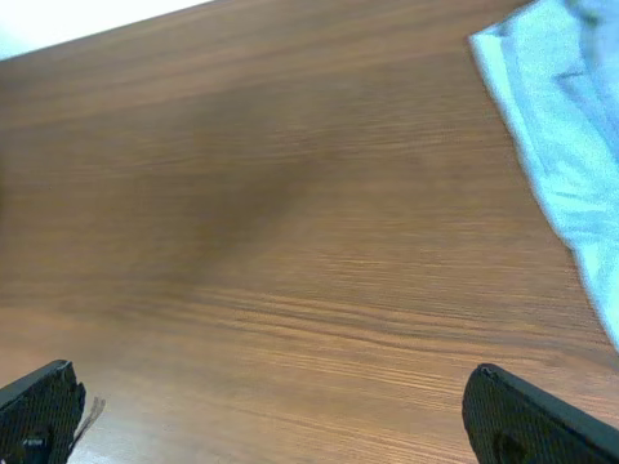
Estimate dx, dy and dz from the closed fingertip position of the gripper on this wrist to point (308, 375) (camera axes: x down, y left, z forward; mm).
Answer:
(87, -8, 260)

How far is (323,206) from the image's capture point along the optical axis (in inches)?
15.67

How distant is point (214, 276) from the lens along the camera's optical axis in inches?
16.30

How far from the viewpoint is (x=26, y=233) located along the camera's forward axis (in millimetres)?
531

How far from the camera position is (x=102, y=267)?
46.7cm

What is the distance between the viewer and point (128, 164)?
50.4 cm

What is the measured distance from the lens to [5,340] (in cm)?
48.5

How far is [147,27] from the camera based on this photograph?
57.3 cm

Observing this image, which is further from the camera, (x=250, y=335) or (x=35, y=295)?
(x=35, y=295)

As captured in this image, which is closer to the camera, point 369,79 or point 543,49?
point 543,49

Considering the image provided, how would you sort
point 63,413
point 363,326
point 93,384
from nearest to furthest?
point 63,413, point 363,326, point 93,384

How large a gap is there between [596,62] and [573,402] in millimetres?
252

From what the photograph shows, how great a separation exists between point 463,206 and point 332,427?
208 mm

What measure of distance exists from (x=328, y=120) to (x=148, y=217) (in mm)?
228

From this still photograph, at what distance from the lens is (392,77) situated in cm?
41.5

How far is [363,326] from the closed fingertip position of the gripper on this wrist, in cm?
26.7

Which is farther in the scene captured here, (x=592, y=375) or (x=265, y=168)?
(x=265, y=168)

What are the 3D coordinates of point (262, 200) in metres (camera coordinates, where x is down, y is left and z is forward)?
(-0.032, 0.048, 0.423)

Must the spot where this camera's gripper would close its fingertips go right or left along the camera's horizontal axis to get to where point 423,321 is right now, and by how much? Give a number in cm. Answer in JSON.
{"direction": "right", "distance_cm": 9.8}

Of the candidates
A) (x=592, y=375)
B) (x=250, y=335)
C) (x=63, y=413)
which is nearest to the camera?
(x=63, y=413)

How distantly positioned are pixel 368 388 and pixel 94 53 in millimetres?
601

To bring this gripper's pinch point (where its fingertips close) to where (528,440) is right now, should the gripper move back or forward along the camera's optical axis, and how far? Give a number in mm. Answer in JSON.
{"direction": "back", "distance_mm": 17}

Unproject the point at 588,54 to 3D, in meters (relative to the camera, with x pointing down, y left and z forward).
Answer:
(-0.138, -0.216, 0.343)

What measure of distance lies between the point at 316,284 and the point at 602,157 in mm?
237

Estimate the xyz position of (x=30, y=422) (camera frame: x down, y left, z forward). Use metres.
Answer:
(0.035, 0.051, 0.072)

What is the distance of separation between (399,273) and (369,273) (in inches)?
0.97

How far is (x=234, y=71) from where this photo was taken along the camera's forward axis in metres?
0.49
